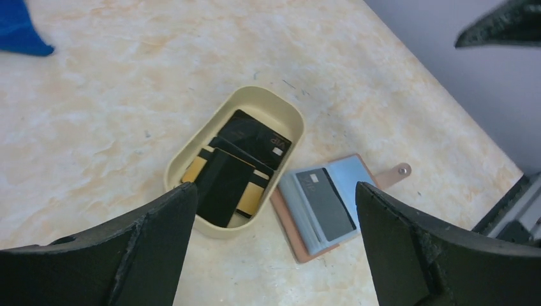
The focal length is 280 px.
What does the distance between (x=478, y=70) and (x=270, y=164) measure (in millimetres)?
553

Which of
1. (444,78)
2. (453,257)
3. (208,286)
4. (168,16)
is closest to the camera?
(453,257)

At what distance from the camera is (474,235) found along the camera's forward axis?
82 millimetres

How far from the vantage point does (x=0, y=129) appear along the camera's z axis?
27.1 centimetres

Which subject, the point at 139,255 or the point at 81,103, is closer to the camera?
the point at 139,255

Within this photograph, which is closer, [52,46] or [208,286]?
[208,286]

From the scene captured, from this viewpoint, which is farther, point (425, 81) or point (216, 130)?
point (425, 81)

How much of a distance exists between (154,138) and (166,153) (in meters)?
0.025

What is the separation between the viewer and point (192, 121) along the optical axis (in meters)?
0.347

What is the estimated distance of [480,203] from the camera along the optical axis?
17.72 inches

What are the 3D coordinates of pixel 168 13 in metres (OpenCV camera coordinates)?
(-0.167, -0.220, 0.430)

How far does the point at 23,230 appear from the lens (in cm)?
23.8

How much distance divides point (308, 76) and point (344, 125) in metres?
0.106

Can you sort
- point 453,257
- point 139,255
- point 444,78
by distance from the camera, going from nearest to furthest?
point 453,257 < point 139,255 < point 444,78

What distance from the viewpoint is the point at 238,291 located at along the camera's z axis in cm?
26.9

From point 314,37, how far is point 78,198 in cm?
46.2

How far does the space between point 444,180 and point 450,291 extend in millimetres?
447

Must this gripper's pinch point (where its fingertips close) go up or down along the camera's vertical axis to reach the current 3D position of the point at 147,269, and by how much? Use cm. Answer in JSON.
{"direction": "down", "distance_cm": 2.0}

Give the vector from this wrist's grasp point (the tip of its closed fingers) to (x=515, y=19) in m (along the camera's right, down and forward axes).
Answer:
(0.143, -0.099, 0.013)

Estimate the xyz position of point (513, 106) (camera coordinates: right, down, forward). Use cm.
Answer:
(49.9, -9.7, 57.0)

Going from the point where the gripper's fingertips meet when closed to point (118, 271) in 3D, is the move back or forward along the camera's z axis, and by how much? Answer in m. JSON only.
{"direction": "back", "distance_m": 0.073}

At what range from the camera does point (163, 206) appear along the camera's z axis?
0.107 metres

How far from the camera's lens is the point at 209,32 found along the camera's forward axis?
0.440m

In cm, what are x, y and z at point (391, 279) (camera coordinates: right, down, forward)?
(4.3, 4.7, 10.2)

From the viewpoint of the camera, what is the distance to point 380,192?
12.4 cm

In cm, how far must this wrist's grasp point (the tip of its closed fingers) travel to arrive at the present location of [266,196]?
15.6

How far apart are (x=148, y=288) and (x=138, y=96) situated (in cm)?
29.9
